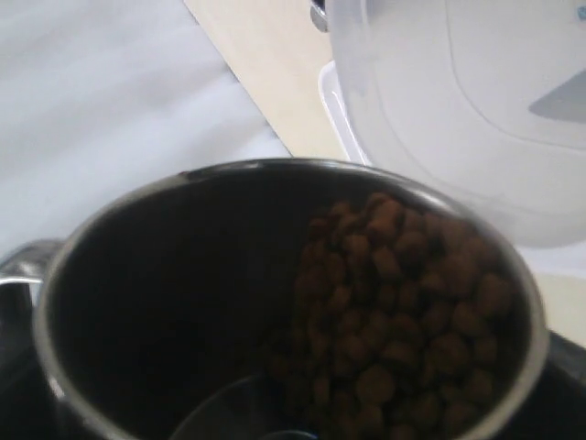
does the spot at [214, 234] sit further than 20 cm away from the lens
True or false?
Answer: false
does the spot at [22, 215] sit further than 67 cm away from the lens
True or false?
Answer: false
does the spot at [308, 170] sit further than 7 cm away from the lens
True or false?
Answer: true
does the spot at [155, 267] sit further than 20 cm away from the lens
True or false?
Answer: false
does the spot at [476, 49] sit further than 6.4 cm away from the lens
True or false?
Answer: true
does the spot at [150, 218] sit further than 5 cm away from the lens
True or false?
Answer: true
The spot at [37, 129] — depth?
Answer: 53.5 cm
